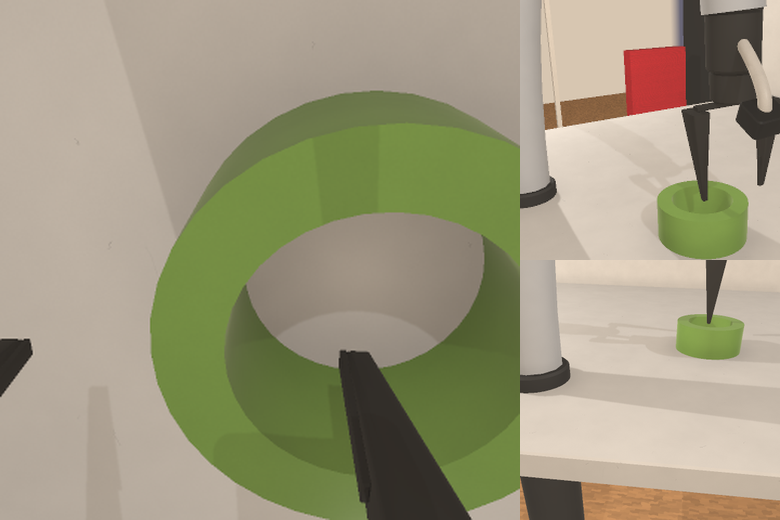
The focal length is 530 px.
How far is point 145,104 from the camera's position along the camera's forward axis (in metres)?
0.155

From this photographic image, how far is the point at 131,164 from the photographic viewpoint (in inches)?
6.40

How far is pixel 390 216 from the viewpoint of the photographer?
0.163 meters

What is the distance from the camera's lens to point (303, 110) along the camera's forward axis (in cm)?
14.1

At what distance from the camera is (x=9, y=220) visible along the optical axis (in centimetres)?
17.4

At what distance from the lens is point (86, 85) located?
0.154m

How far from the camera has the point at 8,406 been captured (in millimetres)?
208

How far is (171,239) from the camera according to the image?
17.2 centimetres
